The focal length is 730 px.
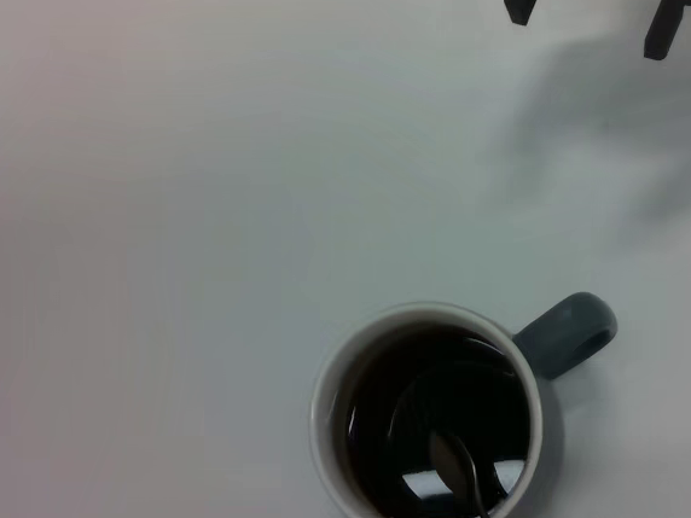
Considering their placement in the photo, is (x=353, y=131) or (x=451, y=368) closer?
(x=451, y=368)

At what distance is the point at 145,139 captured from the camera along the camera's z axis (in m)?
0.41

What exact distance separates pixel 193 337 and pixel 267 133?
4.48 inches

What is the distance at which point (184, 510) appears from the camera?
34.9cm

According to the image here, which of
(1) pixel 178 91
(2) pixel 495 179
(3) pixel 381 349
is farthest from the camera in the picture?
(1) pixel 178 91

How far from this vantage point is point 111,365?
1.246 ft

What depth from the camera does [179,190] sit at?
39.7 centimetres

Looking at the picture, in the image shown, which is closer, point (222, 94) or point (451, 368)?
point (451, 368)

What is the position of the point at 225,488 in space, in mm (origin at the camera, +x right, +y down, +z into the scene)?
(-56, 108, 346)

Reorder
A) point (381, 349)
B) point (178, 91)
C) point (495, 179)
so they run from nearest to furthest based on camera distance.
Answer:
point (381, 349) → point (495, 179) → point (178, 91)

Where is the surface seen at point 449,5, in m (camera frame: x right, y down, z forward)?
(0.054, -0.131, 0.382)

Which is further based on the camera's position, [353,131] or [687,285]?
[353,131]

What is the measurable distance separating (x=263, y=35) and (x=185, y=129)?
68 mm

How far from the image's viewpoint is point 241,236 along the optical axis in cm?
37.9

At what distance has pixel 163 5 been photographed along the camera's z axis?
43.3 cm

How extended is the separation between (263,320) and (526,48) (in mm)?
186

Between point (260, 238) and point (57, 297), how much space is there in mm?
118

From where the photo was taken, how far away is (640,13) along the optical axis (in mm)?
353

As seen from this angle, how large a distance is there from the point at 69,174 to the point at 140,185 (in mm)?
47

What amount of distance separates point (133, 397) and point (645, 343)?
24.3 centimetres

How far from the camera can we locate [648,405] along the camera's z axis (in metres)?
0.31

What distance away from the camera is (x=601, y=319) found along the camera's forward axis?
258 millimetres

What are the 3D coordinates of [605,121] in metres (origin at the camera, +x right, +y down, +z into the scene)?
(0.121, -0.064, 0.343)
